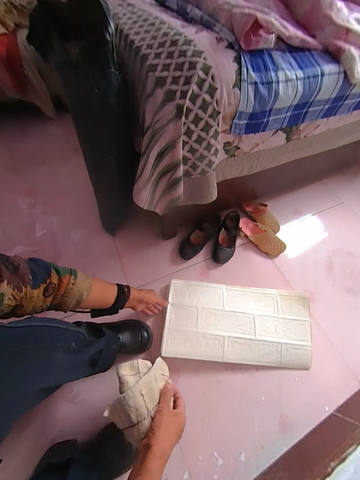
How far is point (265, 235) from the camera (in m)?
0.774
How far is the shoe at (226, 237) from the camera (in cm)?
78.0
